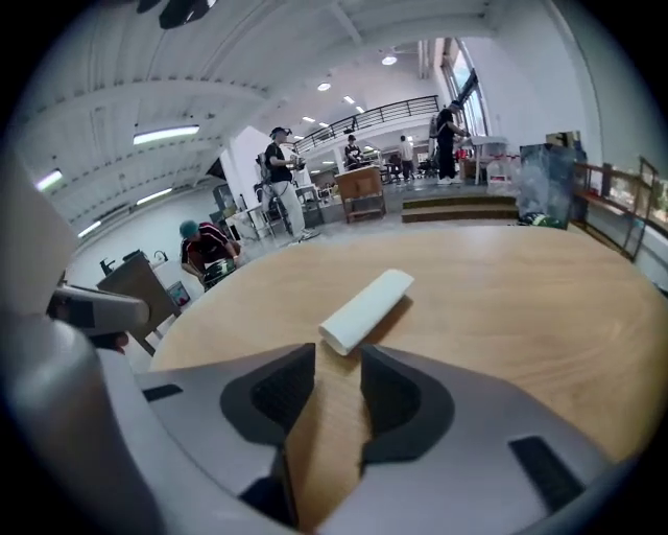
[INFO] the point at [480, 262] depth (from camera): 178 mm
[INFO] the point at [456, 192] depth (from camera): 1750 mm
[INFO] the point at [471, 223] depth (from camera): 1352 mm
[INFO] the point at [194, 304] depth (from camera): 320 mm
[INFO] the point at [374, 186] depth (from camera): 1995 mm
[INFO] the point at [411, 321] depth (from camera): 142 mm
